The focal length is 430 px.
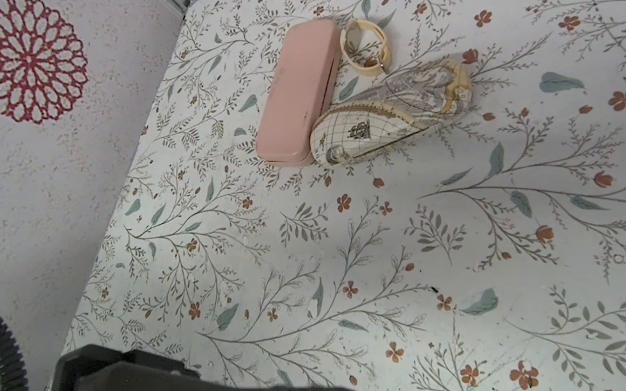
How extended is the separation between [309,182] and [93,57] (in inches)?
18.05

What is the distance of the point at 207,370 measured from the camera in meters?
0.448

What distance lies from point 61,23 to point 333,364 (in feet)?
2.005

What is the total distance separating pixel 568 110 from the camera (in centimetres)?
34.2

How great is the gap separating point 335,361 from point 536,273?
6.85 inches

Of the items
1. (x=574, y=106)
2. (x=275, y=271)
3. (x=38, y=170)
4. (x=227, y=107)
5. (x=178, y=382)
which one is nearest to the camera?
(x=178, y=382)

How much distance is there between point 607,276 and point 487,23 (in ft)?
0.760

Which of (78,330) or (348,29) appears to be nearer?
(348,29)

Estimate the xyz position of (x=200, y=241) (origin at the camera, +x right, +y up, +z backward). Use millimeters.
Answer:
(-138, -50, -518)

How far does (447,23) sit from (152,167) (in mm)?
439

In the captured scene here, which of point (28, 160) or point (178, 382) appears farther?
point (28, 160)

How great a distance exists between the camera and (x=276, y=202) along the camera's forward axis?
47.3 centimetres

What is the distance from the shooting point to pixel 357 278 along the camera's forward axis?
1.289 ft

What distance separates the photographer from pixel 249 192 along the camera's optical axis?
1.643 feet

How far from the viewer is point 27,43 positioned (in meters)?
0.596

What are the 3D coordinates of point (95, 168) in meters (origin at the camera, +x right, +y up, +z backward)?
(-0.359, 0.044, -0.690)

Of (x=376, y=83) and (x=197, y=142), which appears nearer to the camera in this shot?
(x=376, y=83)

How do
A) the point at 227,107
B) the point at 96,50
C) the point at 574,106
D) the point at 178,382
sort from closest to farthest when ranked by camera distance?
the point at 178,382 → the point at 574,106 → the point at 227,107 → the point at 96,50

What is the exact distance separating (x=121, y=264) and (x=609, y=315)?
0.543 metres

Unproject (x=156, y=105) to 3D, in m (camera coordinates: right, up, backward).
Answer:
(-0.252, 0.137, -0.672)

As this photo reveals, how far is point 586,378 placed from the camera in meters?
0.286

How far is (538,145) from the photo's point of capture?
13.63 inches

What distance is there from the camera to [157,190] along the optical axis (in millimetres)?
597
